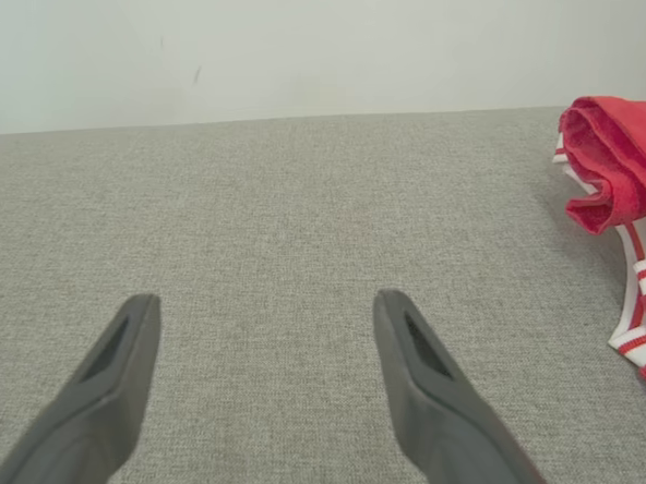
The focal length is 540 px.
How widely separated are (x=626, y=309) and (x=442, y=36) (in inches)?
16.81

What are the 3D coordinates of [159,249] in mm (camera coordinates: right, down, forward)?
(-82, 3, 264)

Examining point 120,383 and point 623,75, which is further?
point 623,75

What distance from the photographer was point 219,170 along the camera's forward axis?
1.126 ft

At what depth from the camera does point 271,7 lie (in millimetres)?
562

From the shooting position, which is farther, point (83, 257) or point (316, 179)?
point (316, 179)

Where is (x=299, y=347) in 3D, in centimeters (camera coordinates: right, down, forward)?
(-1.0, 4.2, 21.1)

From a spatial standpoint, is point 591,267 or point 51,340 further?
point 591,267

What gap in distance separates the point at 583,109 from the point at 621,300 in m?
0.09

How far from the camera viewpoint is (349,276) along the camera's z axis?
0.24 meters

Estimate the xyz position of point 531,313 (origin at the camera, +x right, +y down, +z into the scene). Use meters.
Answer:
(0.087, 0.030, 0.227)

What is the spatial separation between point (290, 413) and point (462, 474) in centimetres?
12.3

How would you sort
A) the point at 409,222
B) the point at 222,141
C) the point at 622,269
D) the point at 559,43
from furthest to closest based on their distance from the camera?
the point at 559,43 > the point at 222,141 > the point at 409,222 > the point at 622,269

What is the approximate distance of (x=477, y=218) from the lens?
28.6cm

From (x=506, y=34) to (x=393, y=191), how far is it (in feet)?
1.16

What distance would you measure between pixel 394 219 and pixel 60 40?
0.47 m

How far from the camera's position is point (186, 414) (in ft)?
0.61

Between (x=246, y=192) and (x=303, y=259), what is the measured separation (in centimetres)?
7.8

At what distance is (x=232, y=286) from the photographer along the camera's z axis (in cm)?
24.0

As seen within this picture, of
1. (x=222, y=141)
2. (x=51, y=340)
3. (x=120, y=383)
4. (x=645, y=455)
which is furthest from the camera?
(x=222, y=141)

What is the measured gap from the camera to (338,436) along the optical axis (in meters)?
0.18

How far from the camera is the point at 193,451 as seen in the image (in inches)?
6.90

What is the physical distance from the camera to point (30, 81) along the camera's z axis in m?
0.59
